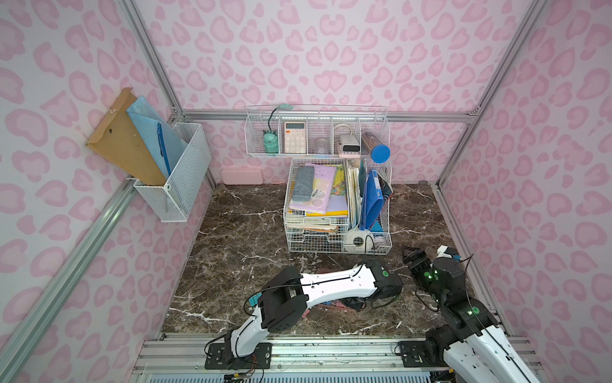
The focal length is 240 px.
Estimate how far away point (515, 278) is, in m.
0.823
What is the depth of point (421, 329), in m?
0.797
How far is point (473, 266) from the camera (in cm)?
97.5
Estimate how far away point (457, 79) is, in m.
0.882
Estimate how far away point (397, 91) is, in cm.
92.2
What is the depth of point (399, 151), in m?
1.129
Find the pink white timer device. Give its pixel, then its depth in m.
(350, 148), 0.901 m
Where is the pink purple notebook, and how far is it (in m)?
(324, 175), 0.953 m
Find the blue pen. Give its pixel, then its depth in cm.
(163, 147), 68.2 cm
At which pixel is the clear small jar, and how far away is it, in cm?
(322, 146), 96.9 cm
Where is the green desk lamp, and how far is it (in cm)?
(270, 138), 92.7 cm
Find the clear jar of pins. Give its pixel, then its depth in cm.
(378, 242), 94.2 cm
